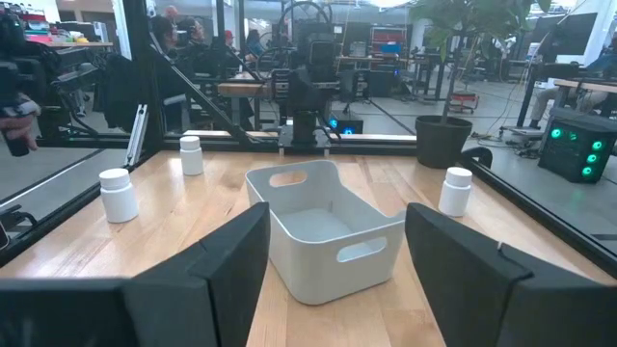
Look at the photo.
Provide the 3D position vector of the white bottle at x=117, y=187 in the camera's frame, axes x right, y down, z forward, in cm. -26.4, 2.1, 43.2
